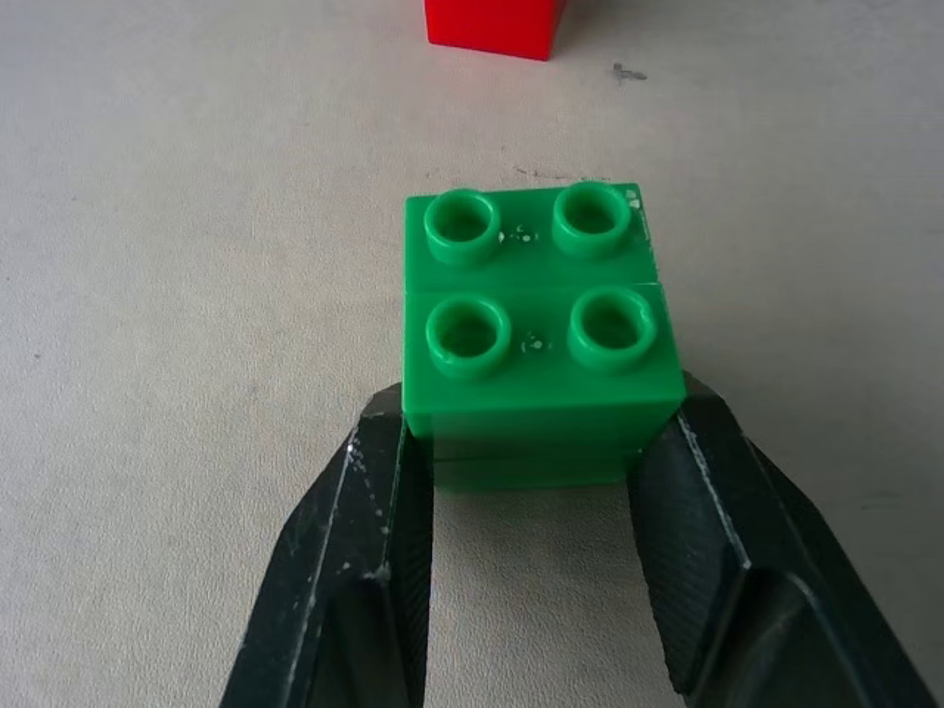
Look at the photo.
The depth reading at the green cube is 3 inches.
